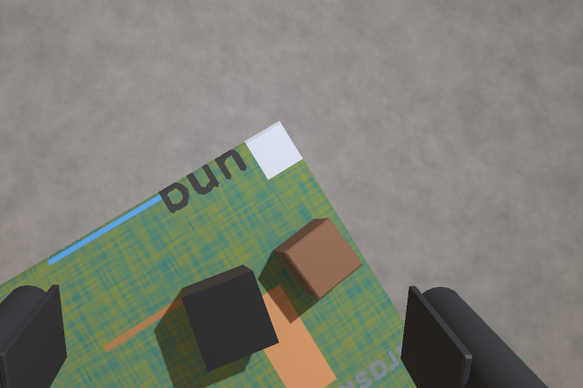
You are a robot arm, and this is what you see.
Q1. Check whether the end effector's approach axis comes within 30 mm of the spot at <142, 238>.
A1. No.

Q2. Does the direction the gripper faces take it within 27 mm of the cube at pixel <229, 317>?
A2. No.

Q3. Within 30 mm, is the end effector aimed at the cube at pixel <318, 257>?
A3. No.

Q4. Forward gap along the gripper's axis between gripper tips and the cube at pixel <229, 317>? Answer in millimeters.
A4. Approximately 86 mm.

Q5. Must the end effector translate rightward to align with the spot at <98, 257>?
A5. No.

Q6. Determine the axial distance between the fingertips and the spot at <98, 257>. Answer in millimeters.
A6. Approximately 121 mm.

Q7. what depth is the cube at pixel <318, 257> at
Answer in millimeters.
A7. Approximately 215 mm.

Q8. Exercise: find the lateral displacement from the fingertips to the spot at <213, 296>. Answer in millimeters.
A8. Left: 9 mm.

